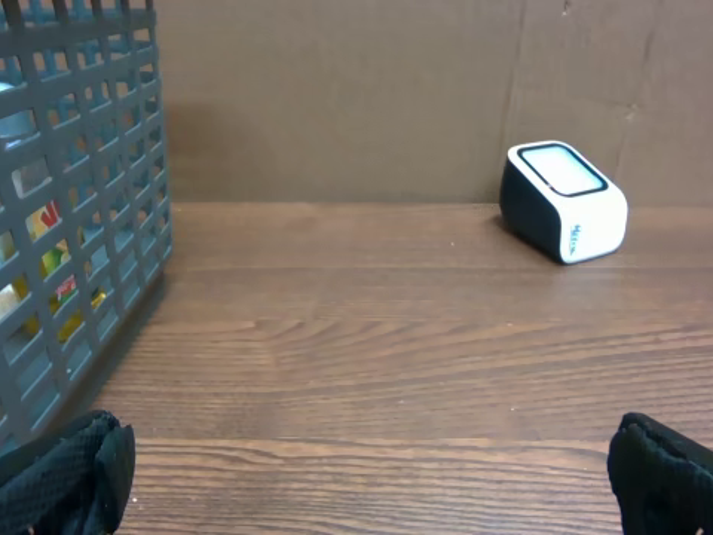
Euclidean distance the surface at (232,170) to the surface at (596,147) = 455 millimeters.
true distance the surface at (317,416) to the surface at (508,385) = 137 millimeters.
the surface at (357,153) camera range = 605 millimeters.
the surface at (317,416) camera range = 316 millimeters.
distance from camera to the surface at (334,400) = 328 millimeters.
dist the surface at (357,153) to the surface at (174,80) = 234 millimeters.
